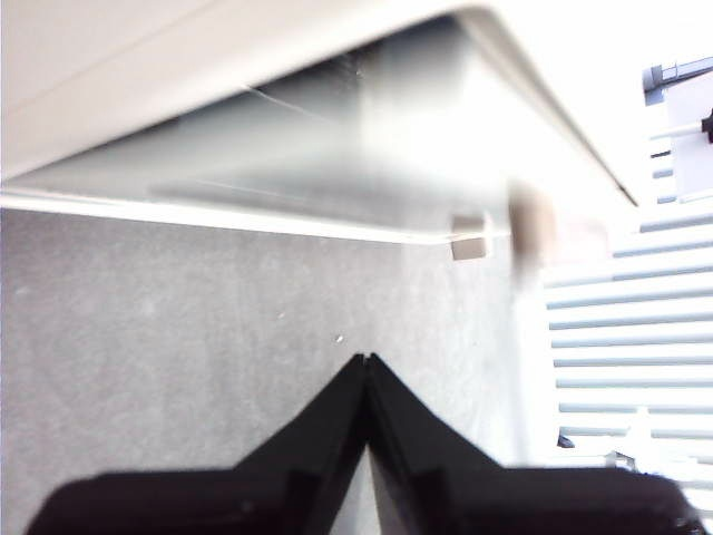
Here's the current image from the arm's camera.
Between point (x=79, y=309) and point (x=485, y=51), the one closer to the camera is point (x=485, y=51).
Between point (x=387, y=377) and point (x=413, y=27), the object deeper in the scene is point (x=387, y=377).
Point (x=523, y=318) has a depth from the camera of 78.0 centimeters.
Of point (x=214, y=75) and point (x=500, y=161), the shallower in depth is point (x=214, y=75).
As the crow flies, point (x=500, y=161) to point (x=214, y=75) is 12.4 centimeters.
